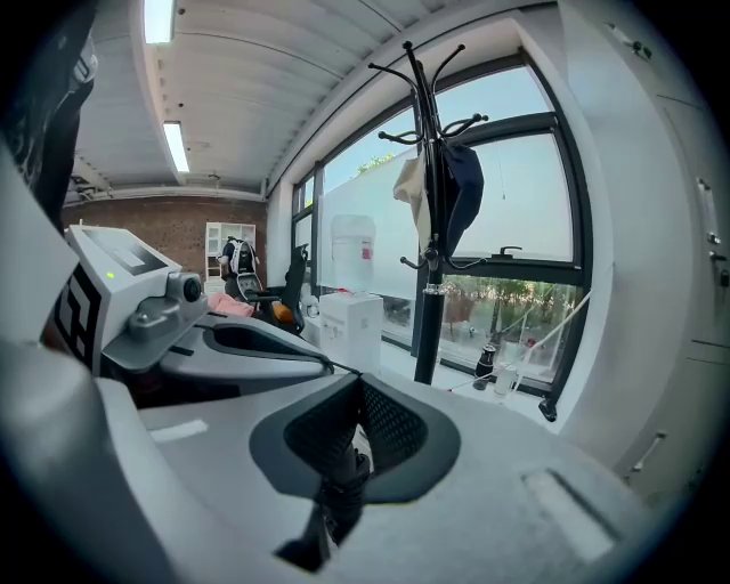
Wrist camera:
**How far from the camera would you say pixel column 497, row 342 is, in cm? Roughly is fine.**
Roughly 85 centimetres.

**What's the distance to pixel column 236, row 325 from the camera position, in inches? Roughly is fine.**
4 inches, roughly.

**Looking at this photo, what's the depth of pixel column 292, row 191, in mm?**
Estimated at 2775 millimetres.

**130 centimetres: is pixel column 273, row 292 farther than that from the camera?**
Yes

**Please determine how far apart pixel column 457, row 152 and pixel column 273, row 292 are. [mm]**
Somewhere around 1952 millimetres.

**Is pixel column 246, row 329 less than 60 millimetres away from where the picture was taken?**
No

